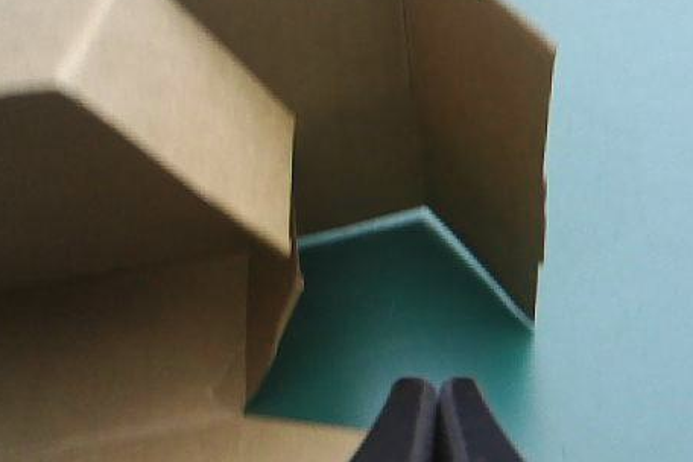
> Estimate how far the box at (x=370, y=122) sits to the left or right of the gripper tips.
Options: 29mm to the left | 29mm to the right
29mm to the left
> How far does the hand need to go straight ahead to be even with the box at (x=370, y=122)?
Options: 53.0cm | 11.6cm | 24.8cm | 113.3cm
24.8cm
